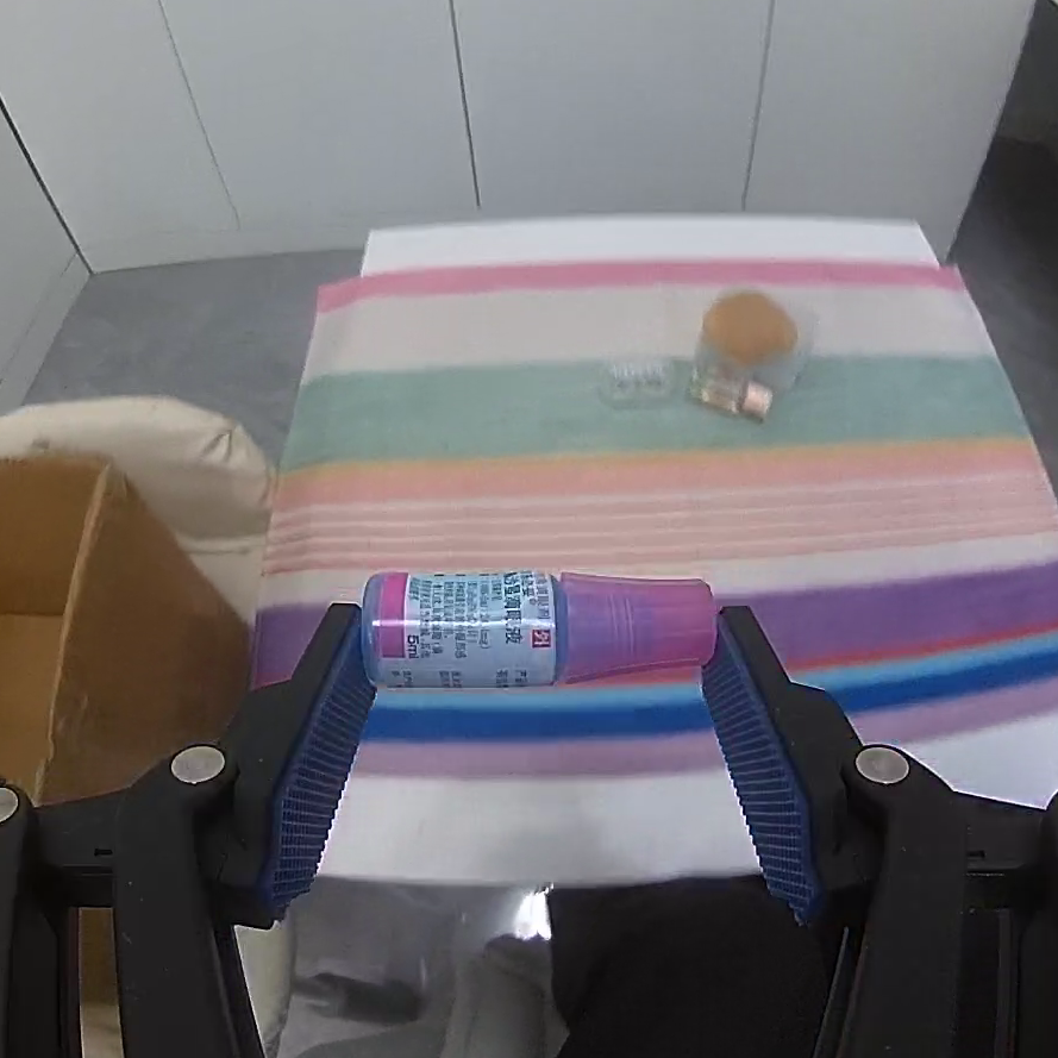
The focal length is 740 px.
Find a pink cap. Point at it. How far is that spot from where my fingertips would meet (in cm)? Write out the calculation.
Where the fingertips would meet: pixel (533, 631), depth: about 13.1 cm
Pink cap: pixel (621, 625), depth: about 11.1 cm
Ahead = object depth - fingertip depth = 11.1 - 13.1 = -2.0 cm
Right of the fingertips: about 1.4 cm
Down from the fingertips: about -0.6 cm
Straight-line distance = sqrt(ahead^2 + right^2 + down^2) = sqrt((-2.0)^2 + 1.4^2 + (-0.6)^2) = 2.5 cm
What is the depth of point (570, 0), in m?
0.918
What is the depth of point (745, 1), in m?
0.892
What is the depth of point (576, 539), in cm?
47.2
